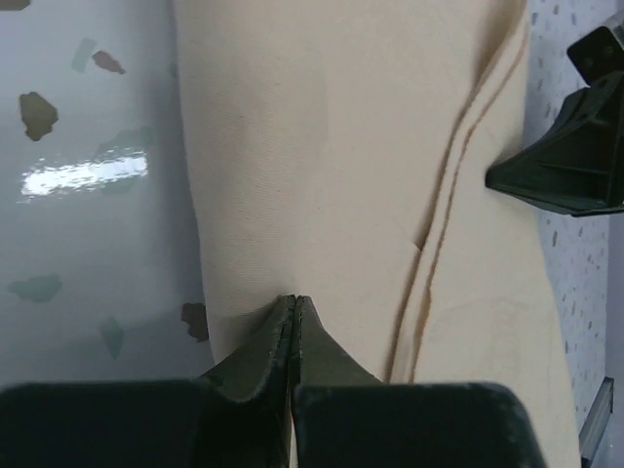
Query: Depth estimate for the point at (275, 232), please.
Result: Around 14.2 centimeters.
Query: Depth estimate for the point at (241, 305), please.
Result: Around 13.4 centimeters.
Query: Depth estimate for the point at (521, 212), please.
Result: Around 30.4 centimeters.
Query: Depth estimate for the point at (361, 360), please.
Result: Around 19.4 centimeters.
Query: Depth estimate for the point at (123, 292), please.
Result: Around 12.1 centimeters.
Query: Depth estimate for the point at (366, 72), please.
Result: Around 18.8 centimeters.
